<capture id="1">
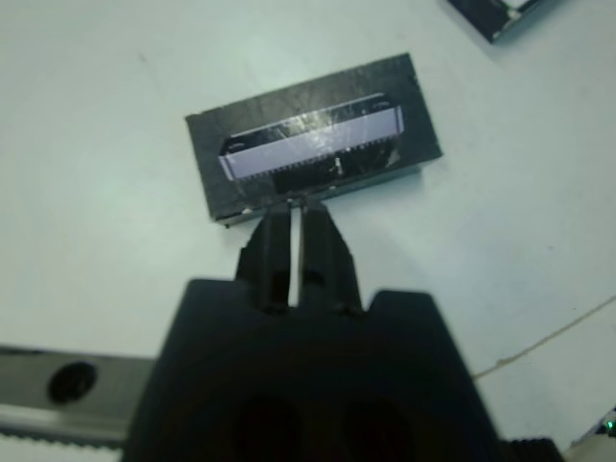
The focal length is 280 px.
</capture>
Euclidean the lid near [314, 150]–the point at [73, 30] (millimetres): 189
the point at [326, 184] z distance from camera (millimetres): 143
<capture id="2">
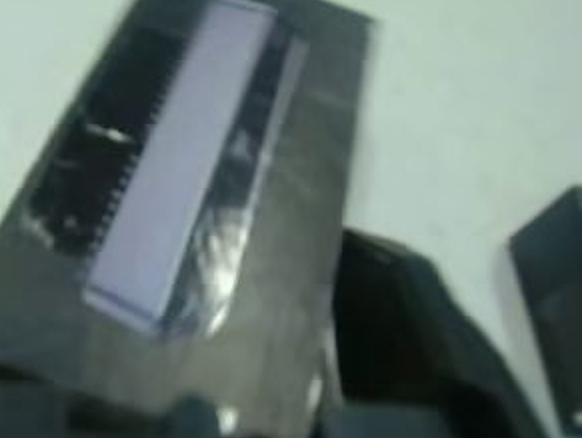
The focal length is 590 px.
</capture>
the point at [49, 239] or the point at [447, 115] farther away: point at [447, 115]
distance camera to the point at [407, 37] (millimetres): 201
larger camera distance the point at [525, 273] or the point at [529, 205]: point at [529, 205]
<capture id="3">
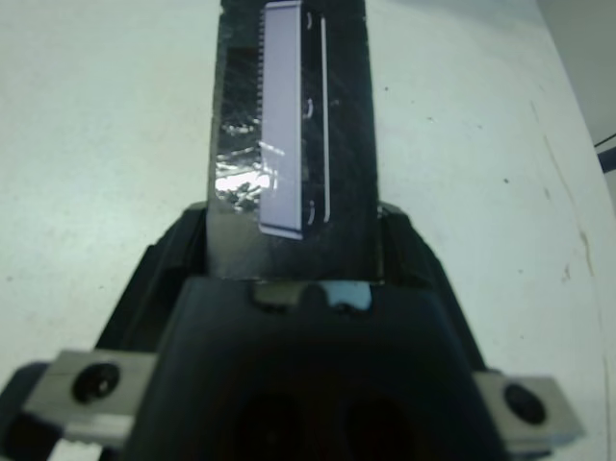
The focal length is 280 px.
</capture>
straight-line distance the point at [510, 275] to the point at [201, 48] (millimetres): 209
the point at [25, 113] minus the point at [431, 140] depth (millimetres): -52
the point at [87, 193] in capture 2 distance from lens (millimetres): 93
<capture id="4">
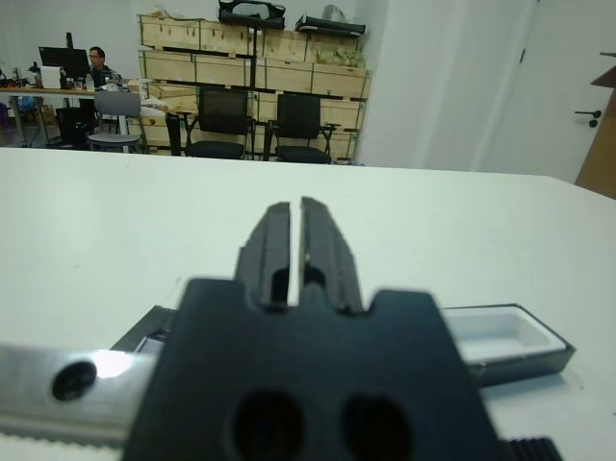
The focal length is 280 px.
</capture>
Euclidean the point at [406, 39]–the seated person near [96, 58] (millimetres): 2980
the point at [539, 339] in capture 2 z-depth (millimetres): 142
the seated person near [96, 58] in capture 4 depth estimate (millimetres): 2746
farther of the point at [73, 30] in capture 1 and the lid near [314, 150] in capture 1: point at [73, 30] in capture 1
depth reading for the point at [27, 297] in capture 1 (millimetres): 177
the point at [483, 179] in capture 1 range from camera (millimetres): 169
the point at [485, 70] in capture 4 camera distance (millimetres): 2507
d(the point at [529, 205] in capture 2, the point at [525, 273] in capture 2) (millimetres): 36
